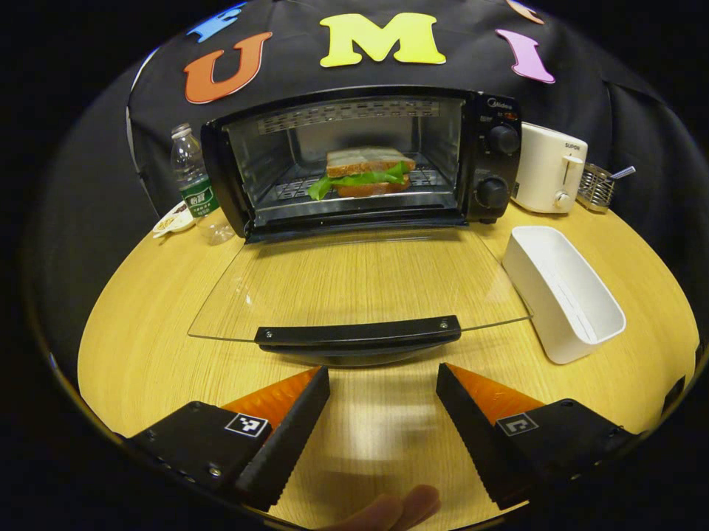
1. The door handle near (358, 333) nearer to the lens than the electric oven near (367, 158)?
yes
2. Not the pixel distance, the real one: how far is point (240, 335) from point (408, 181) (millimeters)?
Approximately 241 mm.
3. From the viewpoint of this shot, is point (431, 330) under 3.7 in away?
no
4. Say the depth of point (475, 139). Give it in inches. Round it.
The camera is 7 in from point (475, 139).
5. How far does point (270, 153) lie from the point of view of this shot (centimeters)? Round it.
Maybe 29 cm.
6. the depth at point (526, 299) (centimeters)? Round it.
That's 16 cm.
